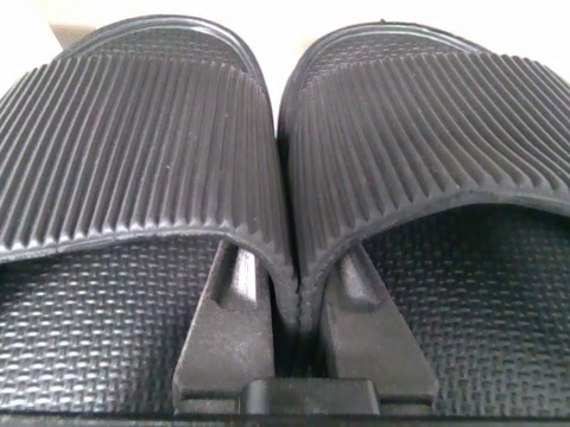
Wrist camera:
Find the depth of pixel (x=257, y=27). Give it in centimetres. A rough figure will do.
25 cm.
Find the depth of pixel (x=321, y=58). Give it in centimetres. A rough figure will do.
14 cm.
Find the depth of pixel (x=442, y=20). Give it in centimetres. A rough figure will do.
25 cm.
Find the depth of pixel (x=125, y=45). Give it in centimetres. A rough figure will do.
14 cm.
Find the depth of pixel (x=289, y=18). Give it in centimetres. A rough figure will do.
25 cm.
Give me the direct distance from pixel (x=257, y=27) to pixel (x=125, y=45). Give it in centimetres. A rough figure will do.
13 cm.
